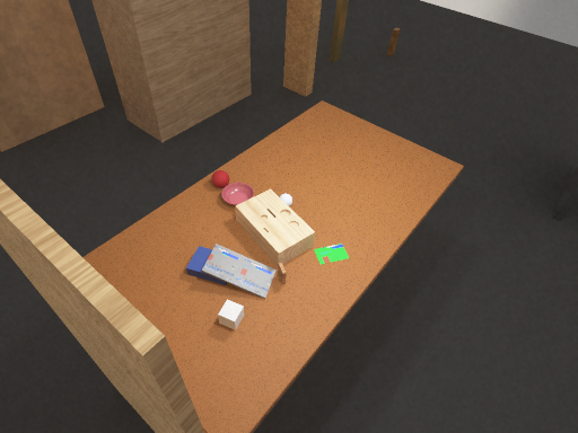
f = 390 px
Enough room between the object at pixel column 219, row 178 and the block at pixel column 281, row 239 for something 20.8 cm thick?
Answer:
Nope
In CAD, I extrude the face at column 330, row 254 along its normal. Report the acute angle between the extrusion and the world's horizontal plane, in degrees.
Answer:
90
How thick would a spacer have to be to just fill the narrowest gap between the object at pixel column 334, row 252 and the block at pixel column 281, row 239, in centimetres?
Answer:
1.1
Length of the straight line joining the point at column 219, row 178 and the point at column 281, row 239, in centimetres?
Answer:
31.6
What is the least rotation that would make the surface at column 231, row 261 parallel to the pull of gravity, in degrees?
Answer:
75
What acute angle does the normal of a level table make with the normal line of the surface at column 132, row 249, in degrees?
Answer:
0
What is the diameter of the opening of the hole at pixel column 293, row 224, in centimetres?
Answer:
3.0
